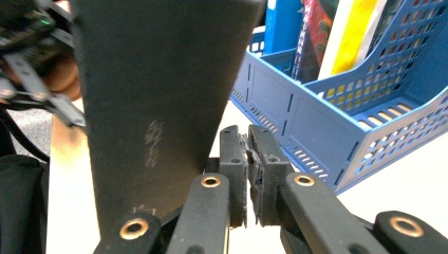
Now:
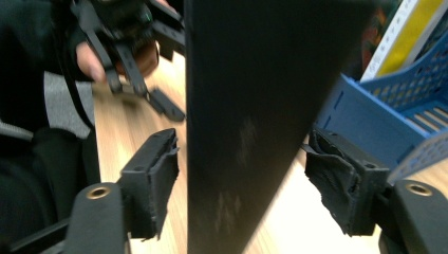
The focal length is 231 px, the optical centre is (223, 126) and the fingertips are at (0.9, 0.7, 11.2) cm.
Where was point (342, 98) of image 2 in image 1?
[293, 101]
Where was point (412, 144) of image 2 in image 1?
[357, 140]
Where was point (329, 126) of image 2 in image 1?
[286, 129]
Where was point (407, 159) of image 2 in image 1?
[354, 156]
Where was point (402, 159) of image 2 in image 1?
[350, 156]
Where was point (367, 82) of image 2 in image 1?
[315, 82]
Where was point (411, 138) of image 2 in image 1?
[355, 134]
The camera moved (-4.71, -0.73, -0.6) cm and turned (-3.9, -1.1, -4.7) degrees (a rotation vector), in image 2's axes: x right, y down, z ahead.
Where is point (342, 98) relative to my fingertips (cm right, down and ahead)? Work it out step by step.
Match in image 1: (293, 101)
Lens distortion: small
Corrected for the turn = (293, 101) rotated by (3.9, 1.1, 4.7) degrees = (301, 91)
Parallax in x = 301 - 342 = -41 px
Pixels from centre = 301 - 223 = 78 px
Depth = (focal length * move right - pixels from centre * move ahead) / parallax = (231 * (-4.71) - 78 * (-0.6)) / (-41) = (-1088.01 - (-46.8)) / (-41) = -1041.21 / (-41) = 25.4 cm
Right of the camera = (x - centre x) * depth / focal length = (342 - 223) * 25.4 / 231 = 13.1 cm
Down from the camera = (y - centre y) * depth / focal length = (98 - 126) * 25.4 / 231 = -3.1 cm
From the fingertips = (right, down, depth) - fingertips = (13.1, -3.1, 25.4) - (0.9, 0.7, 11.2) = (12.2, -3.8, 14.2) cm
Would the fingertips close on that exact spot? no
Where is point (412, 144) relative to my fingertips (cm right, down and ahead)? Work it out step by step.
Match in image 1: (357, 140)
Lens distortion: small
Corrected for the turn = (357, 140) rotated by (3.9, 1.1, 4.7) degrees = (362, 136)
Parallax in x = 362 - 412 = -50 px
Pixels from centre = 362 - 223 = 139 px
Depth = (focal length * move right - pixels from centre * move ahead) / parallax = (231 * (-4.71) - 139 * (-0.6)) / (-50) = (-1088.01 - (-83.4)) / (-50) = -1004.61 / (-50) = 20.1 cm
Right of the camera ~ 16.7 cm
Down from the camera ~ 1.6 cm
From the fingertips = (right, down, depth) - fingertips = (16.7, 1.6, 20.1) - (0.9, 0.7, 11.2) = (15.8, 0.9, 8.9) cm
Would the fingertips close on that exact spot? no
